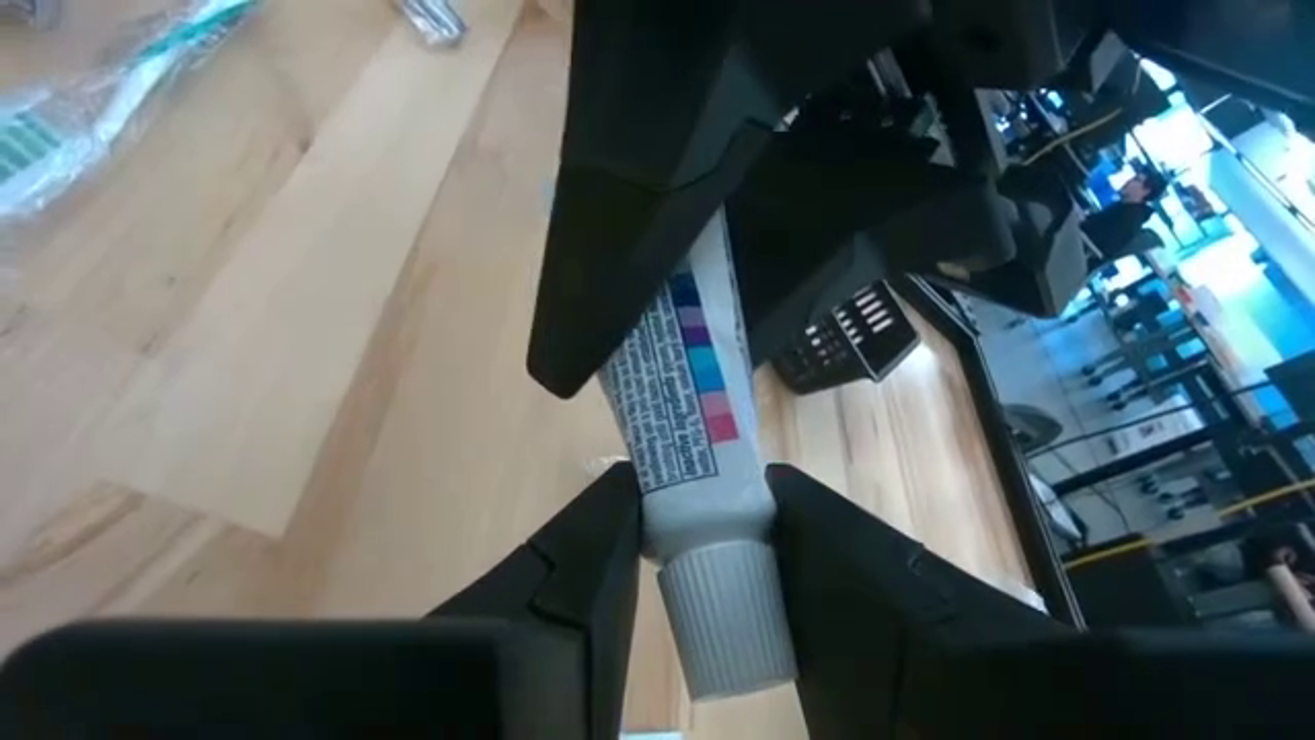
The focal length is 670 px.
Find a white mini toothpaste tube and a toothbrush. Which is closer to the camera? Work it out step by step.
White mini toothpaste tube: pixel (679, 381), depth ≈ 9.7 cm
Toothbrush: pixel (52, 153), depth ≈ 16.9 cm
Comparison: 9.7 < 16.9
Closer: white mini toothpaste tube
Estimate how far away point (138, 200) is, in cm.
18.7
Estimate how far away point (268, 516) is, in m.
0.172
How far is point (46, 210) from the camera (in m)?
0.170
